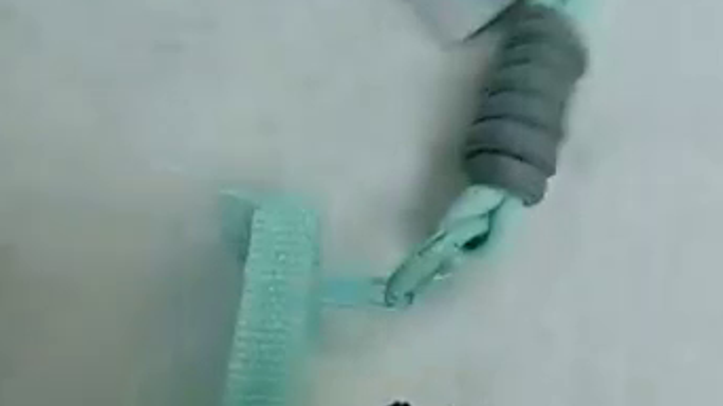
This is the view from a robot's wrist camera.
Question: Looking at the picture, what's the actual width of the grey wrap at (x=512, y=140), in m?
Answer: 0.018 m

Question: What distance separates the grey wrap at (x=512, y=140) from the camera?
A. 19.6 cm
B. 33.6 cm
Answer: A. 19.6 cm

